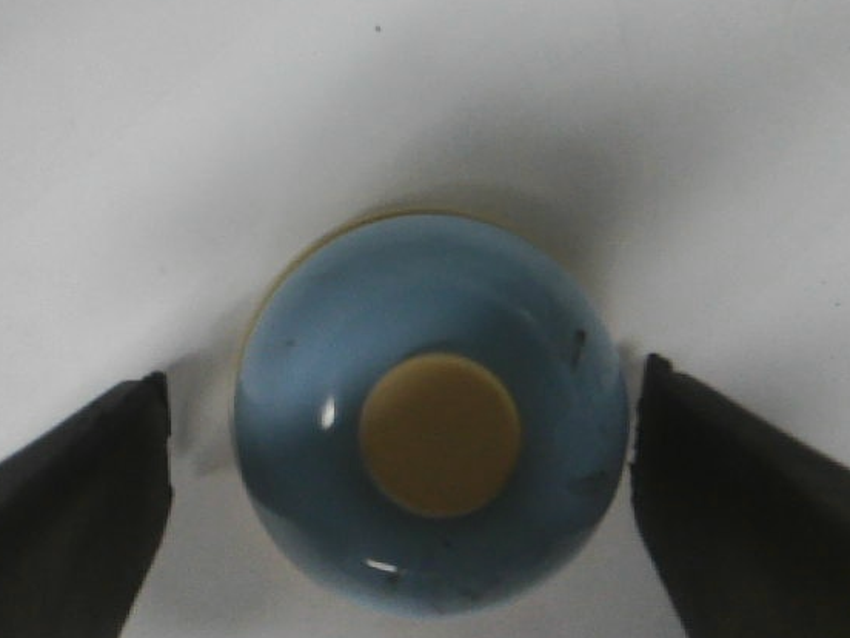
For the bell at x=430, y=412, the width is 5 centimeters.
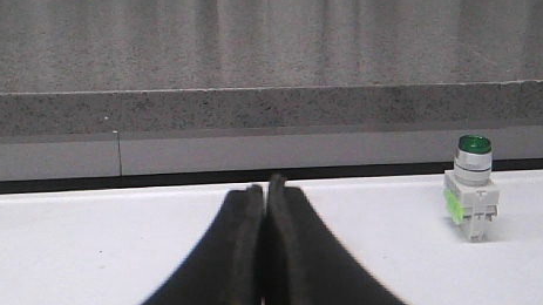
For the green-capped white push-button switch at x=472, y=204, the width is 4 centimeters.
